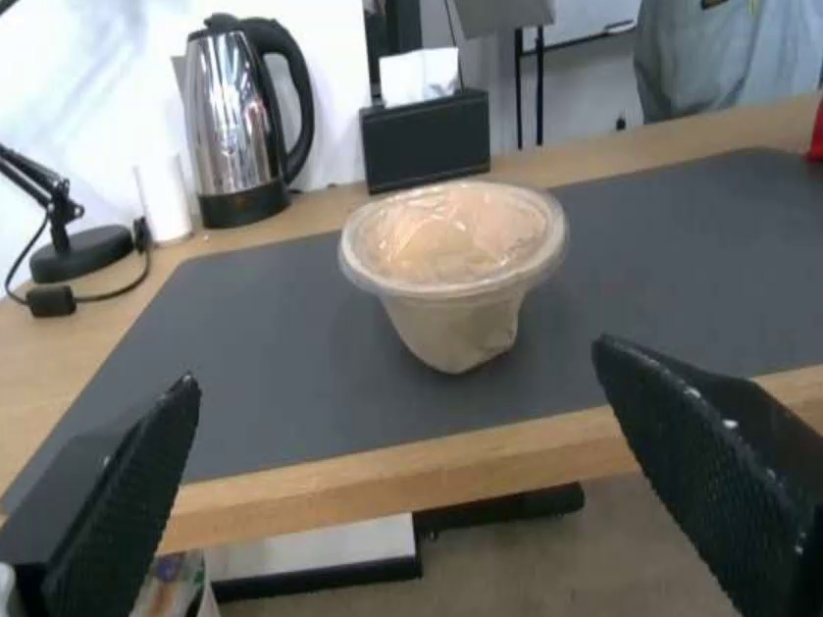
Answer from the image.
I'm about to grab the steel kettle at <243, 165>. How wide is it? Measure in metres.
0.199
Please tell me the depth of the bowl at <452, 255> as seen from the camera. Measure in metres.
0.385
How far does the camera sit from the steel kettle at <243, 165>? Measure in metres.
0.713
